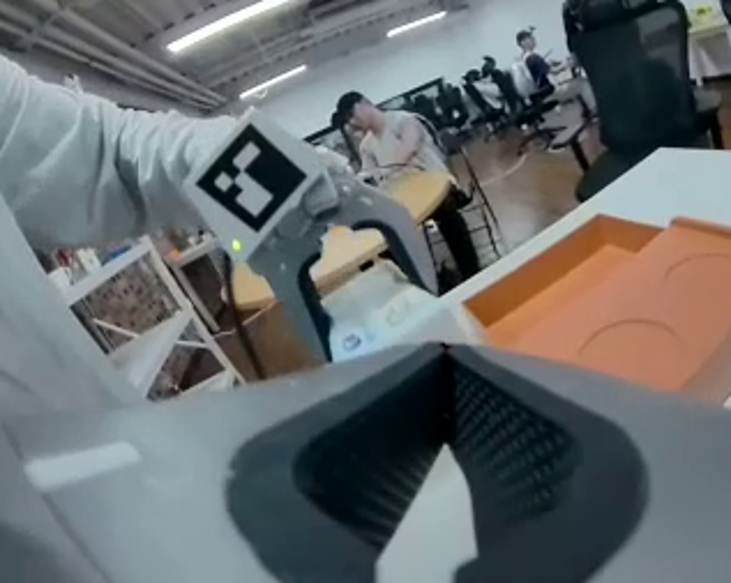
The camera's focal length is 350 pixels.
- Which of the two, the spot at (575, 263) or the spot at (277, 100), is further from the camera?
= spot at (277, 100)
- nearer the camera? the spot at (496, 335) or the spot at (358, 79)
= spot at (496, 335)
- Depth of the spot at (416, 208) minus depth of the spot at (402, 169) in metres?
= -0.52
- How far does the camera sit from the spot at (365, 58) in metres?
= 4.34
